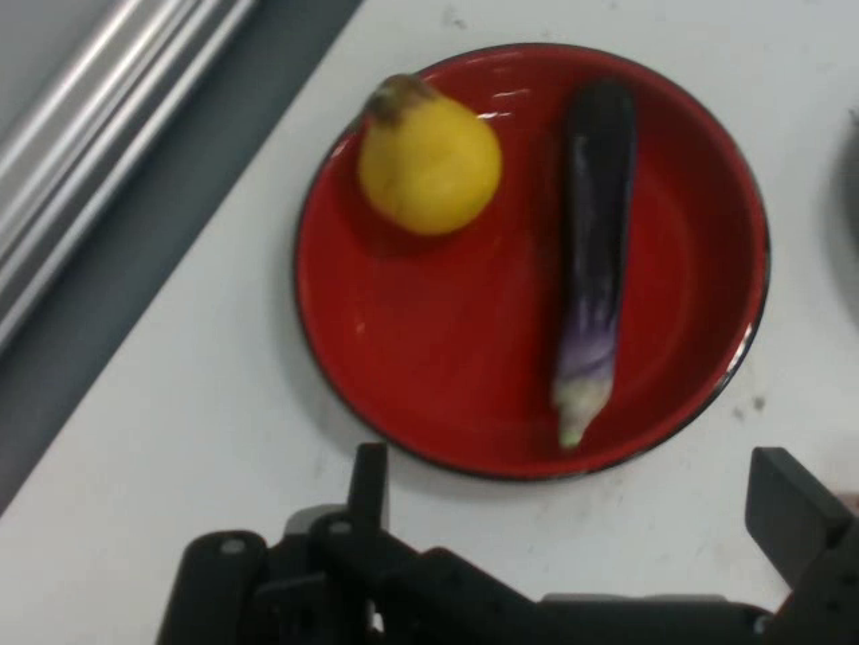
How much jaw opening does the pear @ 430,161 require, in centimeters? 7.8
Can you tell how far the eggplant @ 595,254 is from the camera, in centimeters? 40.6
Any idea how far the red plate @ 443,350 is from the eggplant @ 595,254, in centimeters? 9.4
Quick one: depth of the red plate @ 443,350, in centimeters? 43.4
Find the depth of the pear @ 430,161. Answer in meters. 0.409
